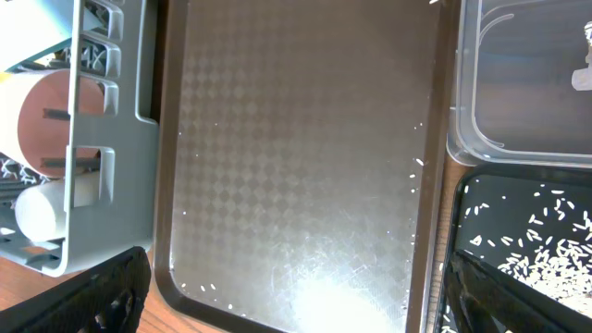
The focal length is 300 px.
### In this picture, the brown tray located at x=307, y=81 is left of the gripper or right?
right

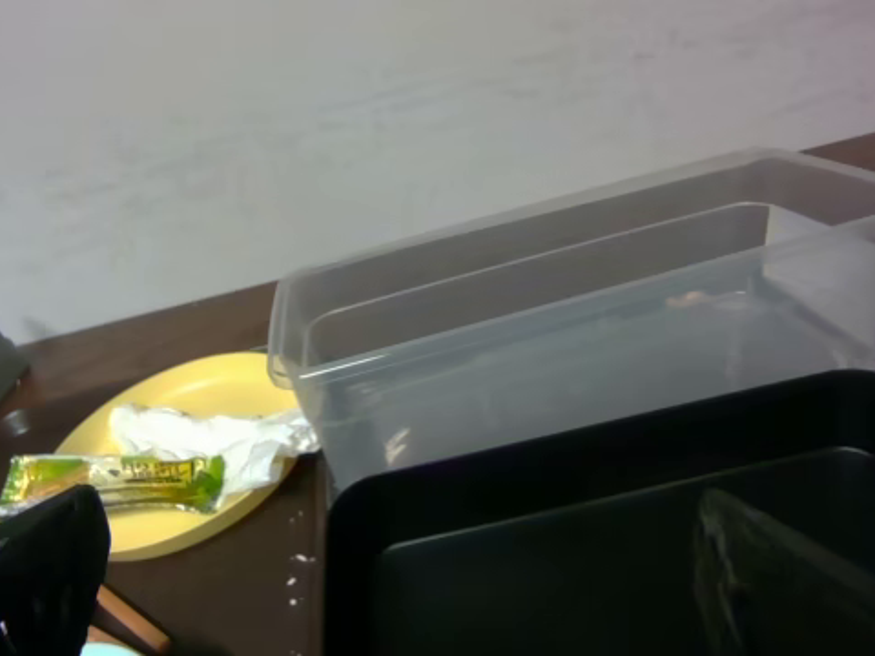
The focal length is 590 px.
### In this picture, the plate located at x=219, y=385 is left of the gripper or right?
left

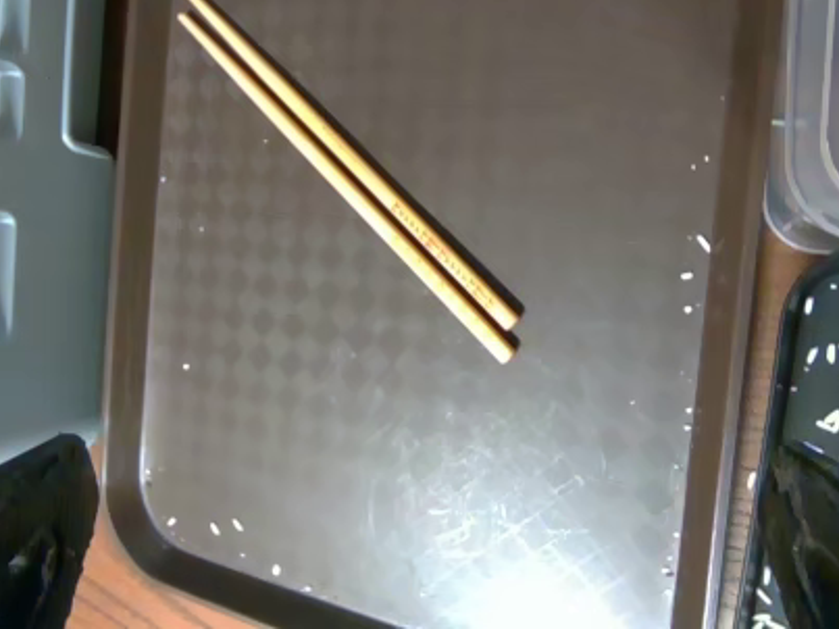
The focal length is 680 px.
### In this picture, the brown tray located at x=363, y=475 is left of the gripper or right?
left

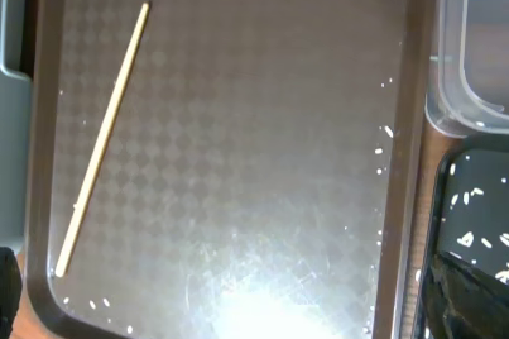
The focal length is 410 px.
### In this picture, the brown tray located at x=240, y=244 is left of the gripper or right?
right

